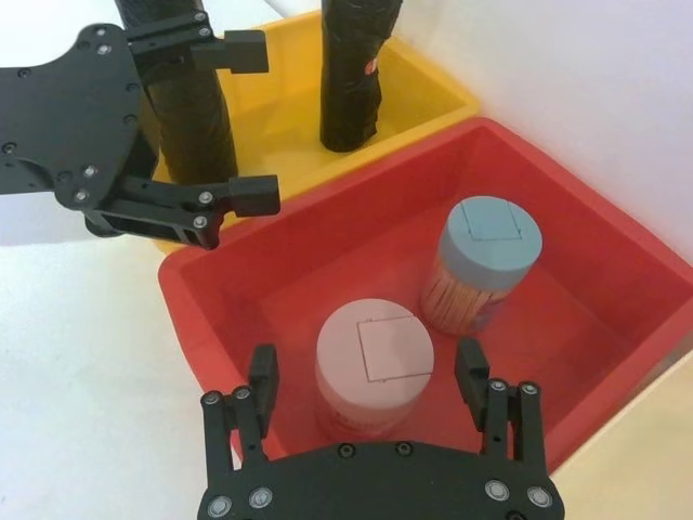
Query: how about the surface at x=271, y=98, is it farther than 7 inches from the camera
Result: Yes.
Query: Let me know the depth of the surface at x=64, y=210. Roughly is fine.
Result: 12 inches.
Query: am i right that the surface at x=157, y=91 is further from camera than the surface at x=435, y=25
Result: No.
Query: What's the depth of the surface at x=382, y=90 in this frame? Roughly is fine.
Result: 14 inches.
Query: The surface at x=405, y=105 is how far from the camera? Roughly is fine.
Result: 14 inches.
